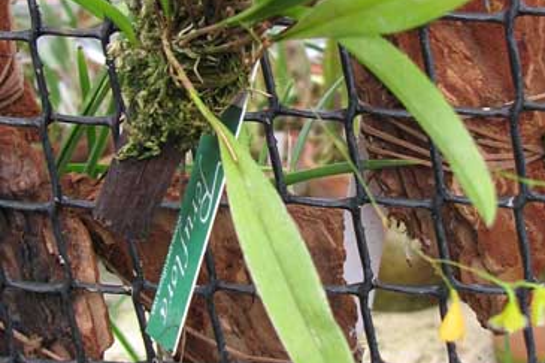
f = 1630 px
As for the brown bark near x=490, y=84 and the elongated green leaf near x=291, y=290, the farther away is the brown bark.
